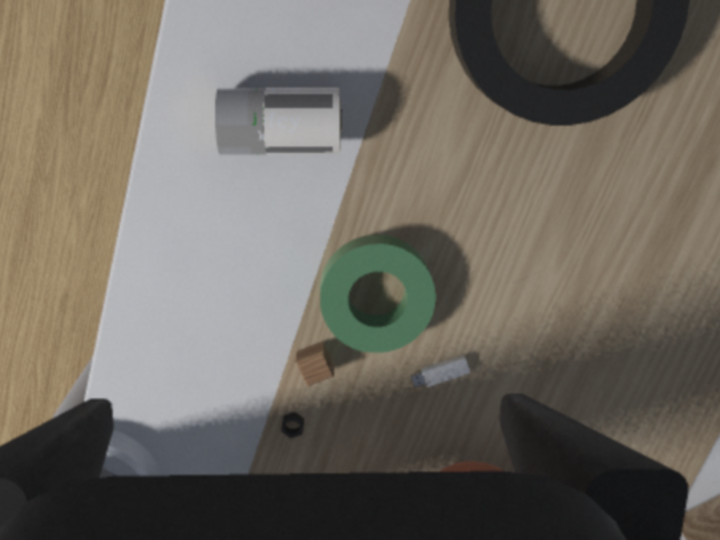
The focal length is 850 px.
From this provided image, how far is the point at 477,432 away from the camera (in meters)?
0.506

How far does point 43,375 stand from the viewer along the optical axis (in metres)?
1.148

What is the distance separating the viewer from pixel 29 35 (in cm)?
101.6

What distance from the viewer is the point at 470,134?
0.453m

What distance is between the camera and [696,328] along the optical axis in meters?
0.490

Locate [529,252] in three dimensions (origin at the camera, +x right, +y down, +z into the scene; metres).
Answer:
(0.093, -0.009, 0.474)

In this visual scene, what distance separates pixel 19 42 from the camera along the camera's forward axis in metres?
1.018

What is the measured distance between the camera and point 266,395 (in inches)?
19.54

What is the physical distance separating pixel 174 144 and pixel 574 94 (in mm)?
205

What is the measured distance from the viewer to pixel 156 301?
0.477m

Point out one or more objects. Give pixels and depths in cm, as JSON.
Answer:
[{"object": "plug", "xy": [442, 371], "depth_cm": 48.6}, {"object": "battery", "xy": [277, 120], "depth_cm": 41.6}, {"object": "nut", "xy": [292, 430], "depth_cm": 49.9}, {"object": "block", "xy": [314, 363], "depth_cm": 47.1}]

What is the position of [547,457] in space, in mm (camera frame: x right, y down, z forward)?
(30, 30, 137)
